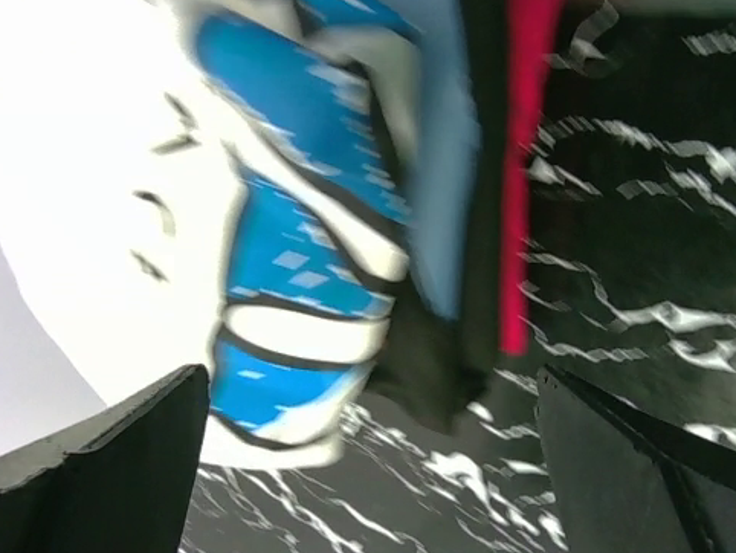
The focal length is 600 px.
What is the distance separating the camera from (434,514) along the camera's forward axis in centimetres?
38.9

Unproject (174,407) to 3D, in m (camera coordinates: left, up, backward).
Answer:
(0.041, -0.028, -0.125)

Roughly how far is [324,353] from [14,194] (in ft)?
0.554

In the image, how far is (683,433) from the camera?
0.315 ft

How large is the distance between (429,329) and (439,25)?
0.105m

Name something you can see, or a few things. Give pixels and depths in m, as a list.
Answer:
- white shirt (49, 98): 0.229 m

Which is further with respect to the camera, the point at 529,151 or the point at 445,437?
the point at 445,437

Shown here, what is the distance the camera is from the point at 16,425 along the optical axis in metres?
0.500

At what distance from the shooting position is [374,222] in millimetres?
174

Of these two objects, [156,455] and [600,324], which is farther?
[600,324]

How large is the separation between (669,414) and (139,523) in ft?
0.796

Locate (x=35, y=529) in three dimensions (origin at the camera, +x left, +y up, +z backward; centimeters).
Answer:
(4.2, -3.2, -7.4)

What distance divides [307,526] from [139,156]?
369 millimetres

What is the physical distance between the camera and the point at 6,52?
0.224 meters

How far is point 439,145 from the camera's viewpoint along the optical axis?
0.202 meters

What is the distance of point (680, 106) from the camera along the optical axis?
22.5cm

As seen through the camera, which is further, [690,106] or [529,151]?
[529,151]

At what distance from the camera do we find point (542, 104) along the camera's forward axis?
255 millimetres
